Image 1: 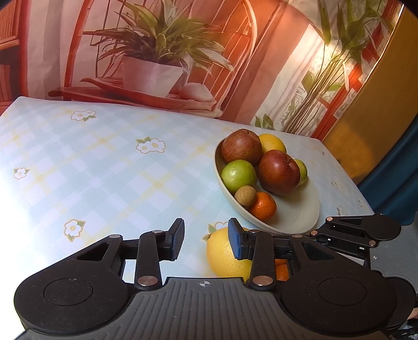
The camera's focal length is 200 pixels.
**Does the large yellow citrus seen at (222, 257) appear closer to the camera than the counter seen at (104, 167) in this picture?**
yep

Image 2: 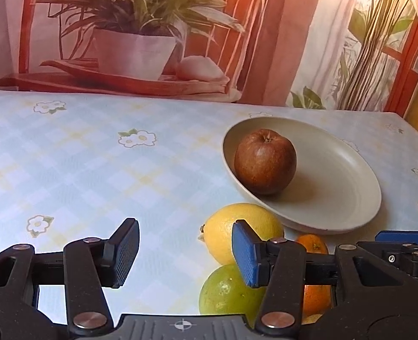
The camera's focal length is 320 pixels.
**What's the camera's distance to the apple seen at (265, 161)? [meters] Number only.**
0.299

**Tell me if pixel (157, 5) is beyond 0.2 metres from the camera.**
yep

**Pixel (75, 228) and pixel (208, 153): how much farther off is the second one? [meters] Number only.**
0.122

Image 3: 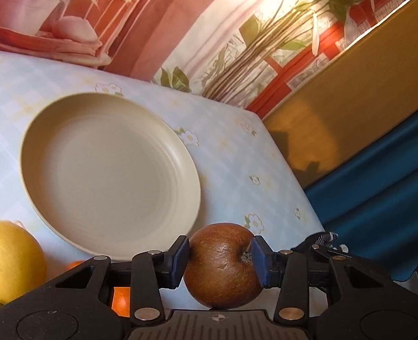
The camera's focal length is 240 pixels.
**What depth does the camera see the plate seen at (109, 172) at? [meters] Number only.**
0.243

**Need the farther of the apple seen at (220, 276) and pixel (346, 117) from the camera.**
pixel (346, 117)

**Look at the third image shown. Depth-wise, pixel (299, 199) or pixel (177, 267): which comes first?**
pixel (177, 267)

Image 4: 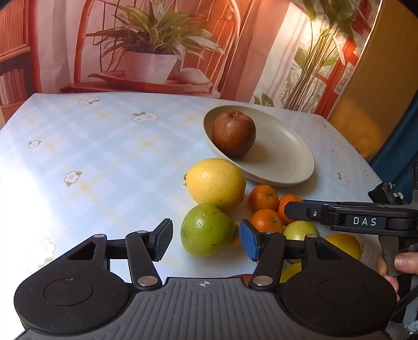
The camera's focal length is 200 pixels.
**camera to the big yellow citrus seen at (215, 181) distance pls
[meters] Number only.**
0.182

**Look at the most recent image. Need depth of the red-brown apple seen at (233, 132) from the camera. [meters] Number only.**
0.249

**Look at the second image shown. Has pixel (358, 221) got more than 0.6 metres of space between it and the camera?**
nope

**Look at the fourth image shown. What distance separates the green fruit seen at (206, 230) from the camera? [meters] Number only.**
0.142

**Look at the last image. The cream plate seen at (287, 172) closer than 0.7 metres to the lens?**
yep

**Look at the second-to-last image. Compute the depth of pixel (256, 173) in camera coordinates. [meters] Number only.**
0.437

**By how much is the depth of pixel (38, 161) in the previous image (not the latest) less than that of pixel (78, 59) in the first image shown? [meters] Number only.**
0.119

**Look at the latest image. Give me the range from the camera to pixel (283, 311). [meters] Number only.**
0.045

